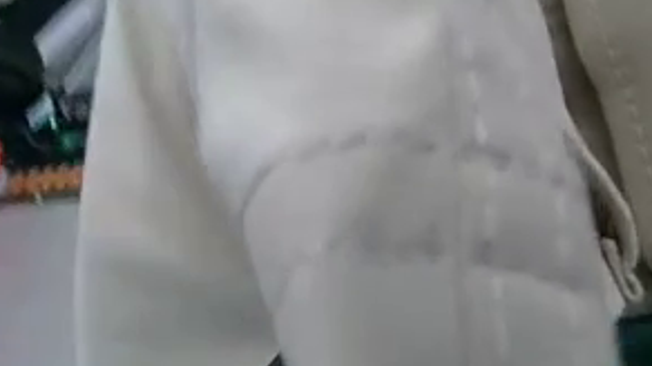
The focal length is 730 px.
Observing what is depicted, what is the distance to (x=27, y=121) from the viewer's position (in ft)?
2.273

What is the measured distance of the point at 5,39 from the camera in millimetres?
675

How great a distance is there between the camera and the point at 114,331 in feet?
0.442

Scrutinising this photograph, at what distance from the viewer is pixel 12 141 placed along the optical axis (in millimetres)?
703
